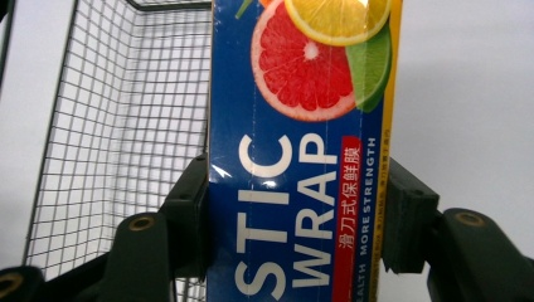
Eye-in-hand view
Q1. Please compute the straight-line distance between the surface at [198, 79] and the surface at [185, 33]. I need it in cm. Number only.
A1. 5.6

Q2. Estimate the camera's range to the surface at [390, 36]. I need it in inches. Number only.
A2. 2.4

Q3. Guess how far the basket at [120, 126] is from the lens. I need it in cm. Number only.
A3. 29.7

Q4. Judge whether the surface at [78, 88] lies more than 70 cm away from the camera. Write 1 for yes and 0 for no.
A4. 0

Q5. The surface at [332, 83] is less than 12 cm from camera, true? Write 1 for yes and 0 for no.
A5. 1

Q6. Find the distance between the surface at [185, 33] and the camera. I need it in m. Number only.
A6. 0.292

